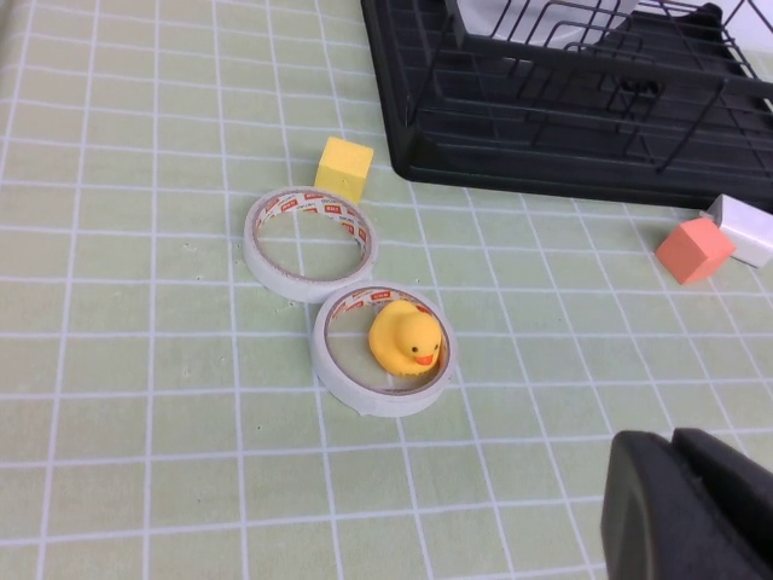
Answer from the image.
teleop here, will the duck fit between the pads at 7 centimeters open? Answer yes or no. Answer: Yes
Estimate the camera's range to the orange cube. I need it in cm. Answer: 57.4 centimeters, roughly.
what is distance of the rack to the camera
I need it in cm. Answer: About 72.9 centimeters from the camera.
